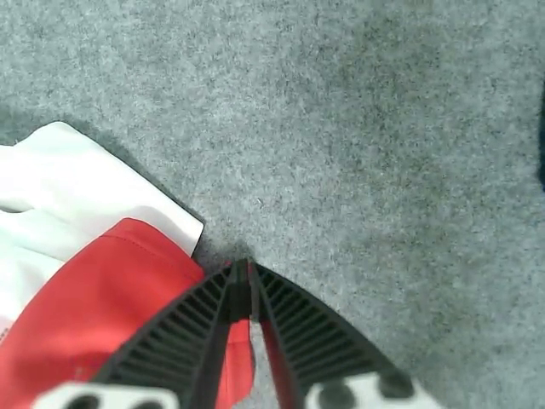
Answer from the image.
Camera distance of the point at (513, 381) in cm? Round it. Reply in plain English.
Roughly 26 cm from the viewpoint.
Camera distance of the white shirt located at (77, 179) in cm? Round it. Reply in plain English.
Roughly 23 cm from the viewpoint.
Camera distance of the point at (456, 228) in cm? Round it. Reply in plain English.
Roughly 25 cm from the viewpoint.
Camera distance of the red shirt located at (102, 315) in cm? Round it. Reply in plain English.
Roughly 19 cm from the viewpoint.
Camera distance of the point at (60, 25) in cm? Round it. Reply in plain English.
Roughly 24 cm from the viewpoint.
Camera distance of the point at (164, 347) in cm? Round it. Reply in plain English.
Roughly 8 cm from the viewpoint.
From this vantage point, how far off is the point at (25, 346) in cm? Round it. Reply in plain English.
17 cm.
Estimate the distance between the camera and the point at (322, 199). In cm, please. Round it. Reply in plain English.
I'd estimate 25 cm.
